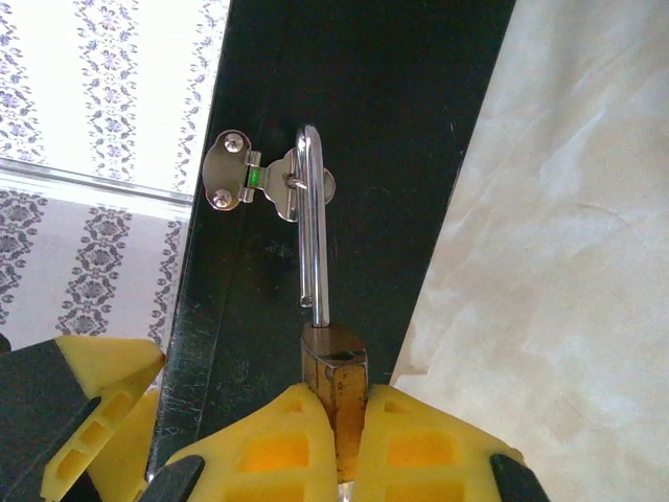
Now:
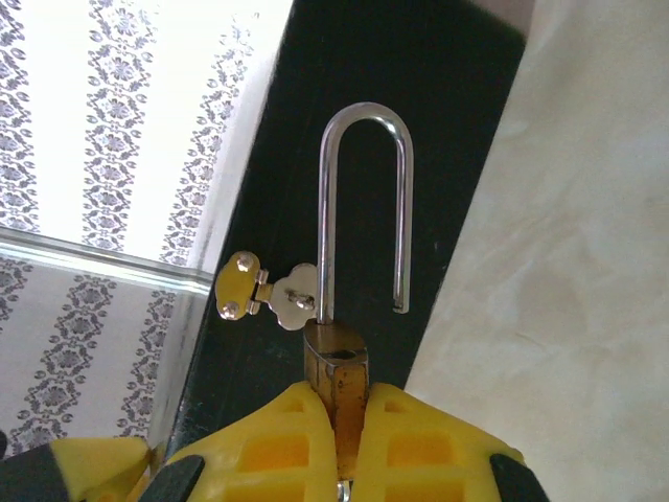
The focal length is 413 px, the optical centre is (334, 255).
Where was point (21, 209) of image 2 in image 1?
[26, 140]
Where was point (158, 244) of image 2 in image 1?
[169, 172]
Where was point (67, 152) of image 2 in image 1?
[62, 71]
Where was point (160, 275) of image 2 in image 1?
[174, 205]
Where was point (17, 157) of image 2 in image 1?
[12, 81]
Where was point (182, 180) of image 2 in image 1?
[187, 100]
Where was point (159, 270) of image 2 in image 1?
[173, 200]
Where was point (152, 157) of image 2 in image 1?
[152, 75]
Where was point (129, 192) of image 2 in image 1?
[133, 117]
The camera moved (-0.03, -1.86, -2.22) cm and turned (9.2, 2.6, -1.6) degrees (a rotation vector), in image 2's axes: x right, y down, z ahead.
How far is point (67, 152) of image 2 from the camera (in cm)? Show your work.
Match in image 1: (62, 71)
Lens distortion: small
Corrected for the turn = (62, 71) rotated by (-9.2, -2.6, 1.6) degrees = (55, 134)
Parallax in y = 134 - 152 = -18 px
Pixels from centre = 134 - 255 = -121 px
Depth = (focal length * move down - pixels from centre * move ahead) / parallax = (413 * (-1.86) - (-121) * (-2.22)) / (-18) = (-768.18 - 268.62) / (-18) = -1036.8 / (-18) = 57.6 cm
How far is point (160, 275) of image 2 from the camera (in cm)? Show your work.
Match in image 1: (174, 205)
Lens distortion: small
Corrected for the turn = (174, 205) rotated by (-9.2, -2.6, 1.6) degrees = (154, 267)
Parallax in y = 267 - 275 = -8 px, too small to triangulate
Depth ~ 79.4 cm
